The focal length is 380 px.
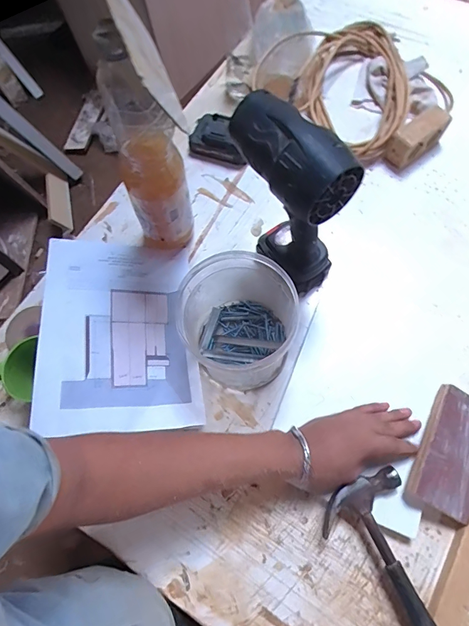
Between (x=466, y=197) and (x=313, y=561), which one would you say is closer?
(x=313, y=561)

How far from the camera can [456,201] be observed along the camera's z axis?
66.0 centimetres

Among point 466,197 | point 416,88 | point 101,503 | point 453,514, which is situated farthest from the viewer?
point 416,88

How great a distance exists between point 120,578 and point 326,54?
0.935 m

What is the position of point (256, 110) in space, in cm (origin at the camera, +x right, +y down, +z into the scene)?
(2.3, -21.7, 41.0)

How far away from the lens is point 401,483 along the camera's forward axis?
1.562 feet

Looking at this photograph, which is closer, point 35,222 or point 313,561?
point 313,561

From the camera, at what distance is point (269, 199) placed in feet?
2.164

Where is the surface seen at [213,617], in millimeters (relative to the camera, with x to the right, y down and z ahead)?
(-25, 366, 462)

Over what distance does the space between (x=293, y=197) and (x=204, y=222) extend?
0.278 meters

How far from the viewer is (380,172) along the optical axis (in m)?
0.683

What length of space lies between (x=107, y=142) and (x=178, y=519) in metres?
2.116

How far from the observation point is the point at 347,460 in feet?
1.455

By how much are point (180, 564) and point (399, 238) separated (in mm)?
577

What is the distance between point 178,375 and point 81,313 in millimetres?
157

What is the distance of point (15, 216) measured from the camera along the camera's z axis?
1895 millimetres

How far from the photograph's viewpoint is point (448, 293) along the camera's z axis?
0.598 meters

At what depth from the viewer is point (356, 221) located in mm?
649

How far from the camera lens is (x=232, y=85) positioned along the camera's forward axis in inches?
30.69

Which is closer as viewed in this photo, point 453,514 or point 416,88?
point 453,514

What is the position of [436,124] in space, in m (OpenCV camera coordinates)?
(0.338, -0.315, 0.642)

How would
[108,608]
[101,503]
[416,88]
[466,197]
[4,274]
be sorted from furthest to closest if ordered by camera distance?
[4,274] → [416,88] → [466,197] → [108,608] → [101,503]

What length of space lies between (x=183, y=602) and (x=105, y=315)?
0.377 m
